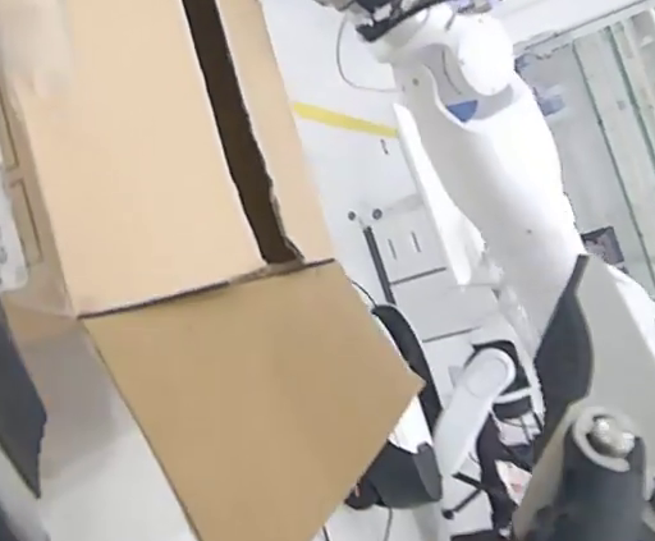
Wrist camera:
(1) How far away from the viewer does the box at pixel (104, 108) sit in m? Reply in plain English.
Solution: Roughly 0.26 metres from the viewpoint.
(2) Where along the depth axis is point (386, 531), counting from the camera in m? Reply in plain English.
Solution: The depth is 2.53 metres.
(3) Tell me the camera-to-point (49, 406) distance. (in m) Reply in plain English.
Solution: About 0.40 metres.
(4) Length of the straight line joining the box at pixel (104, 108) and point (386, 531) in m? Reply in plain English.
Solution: Roughly 2.56 metres.
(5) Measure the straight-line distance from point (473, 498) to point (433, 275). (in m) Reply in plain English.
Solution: Around 1.14 metres, point to point.
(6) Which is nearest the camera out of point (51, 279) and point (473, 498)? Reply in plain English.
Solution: Point (51, 279), it seems.
